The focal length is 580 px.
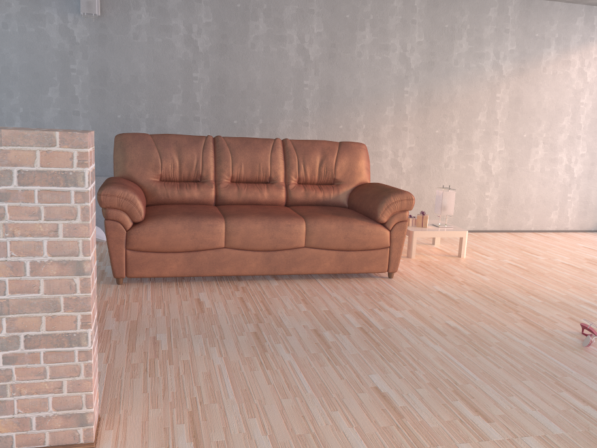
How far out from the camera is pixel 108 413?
219cm

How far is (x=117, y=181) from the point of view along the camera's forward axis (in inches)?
156

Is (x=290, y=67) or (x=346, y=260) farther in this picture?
(x=290, y=67)

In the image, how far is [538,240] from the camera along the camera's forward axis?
19.9 feet

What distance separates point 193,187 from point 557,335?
269cm

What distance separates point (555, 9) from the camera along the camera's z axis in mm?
6085

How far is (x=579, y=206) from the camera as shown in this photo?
662 centimetres

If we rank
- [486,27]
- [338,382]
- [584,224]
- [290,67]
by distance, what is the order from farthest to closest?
[584,224], [486,27], [290,67], [338,382]

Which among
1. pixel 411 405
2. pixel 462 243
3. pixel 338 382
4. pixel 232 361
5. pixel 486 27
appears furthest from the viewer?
pixel 486 27

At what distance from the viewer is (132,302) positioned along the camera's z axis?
3.48 meters

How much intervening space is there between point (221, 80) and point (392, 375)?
11.8 feet

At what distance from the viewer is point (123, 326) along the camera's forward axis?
308 cm

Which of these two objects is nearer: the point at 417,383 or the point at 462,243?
the point at 417,383

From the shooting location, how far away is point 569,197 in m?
6.57

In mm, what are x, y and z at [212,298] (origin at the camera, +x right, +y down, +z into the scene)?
(-536, 467, 3615)

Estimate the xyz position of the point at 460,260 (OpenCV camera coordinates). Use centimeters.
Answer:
(139, 32, 496)

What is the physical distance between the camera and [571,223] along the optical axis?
6.64m

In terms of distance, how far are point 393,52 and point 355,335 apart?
355cm

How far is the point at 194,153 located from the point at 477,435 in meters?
3.04

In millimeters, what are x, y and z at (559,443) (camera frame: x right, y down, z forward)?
(966, 811, 2134)

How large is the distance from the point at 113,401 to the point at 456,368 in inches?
61.3

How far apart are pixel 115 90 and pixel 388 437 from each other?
4142 mm

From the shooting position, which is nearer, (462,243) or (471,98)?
(462,243)
